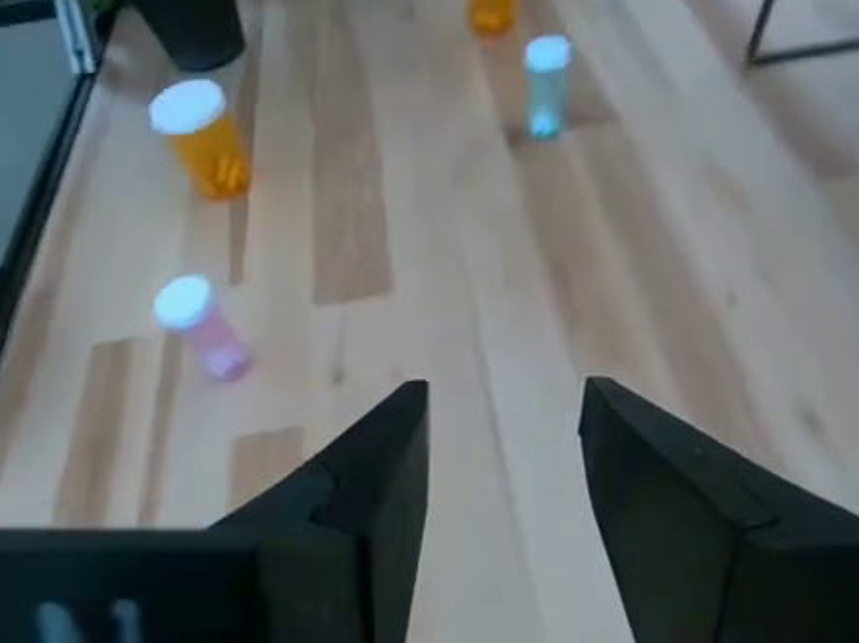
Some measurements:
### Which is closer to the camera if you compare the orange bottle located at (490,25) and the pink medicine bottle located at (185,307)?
The pink medicine bottle is the nearer one.

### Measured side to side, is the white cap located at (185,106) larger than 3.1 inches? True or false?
False

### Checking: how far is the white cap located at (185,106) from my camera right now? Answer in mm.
That's 374 millimetres.

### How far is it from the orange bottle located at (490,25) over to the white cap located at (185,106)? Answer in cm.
About 25.3 centimetres apart.

